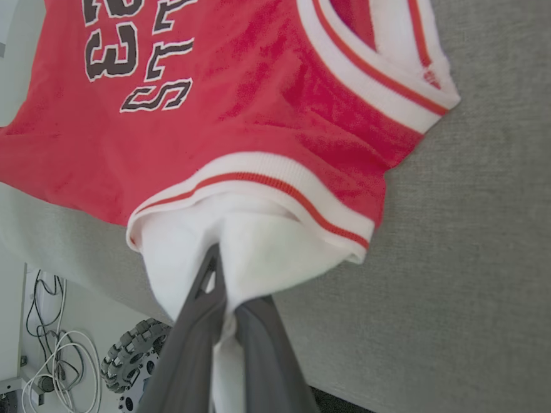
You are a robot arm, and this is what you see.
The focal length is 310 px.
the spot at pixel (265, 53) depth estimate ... 152 mm
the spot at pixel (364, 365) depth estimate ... 149 mm
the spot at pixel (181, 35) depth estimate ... 193 mm
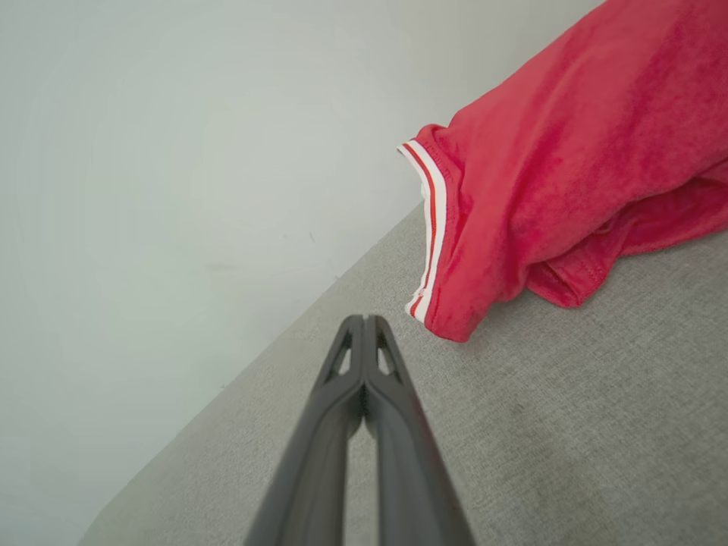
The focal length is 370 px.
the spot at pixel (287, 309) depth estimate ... 450 mm
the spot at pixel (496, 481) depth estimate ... 165 mm
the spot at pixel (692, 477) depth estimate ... 119 mm
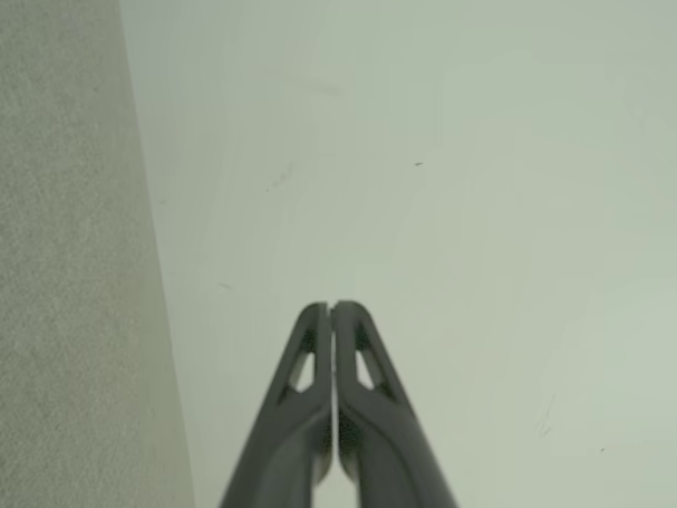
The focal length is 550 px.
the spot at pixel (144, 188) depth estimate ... 396 mm
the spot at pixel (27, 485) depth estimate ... 222 mm
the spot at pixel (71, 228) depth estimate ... 254 mm
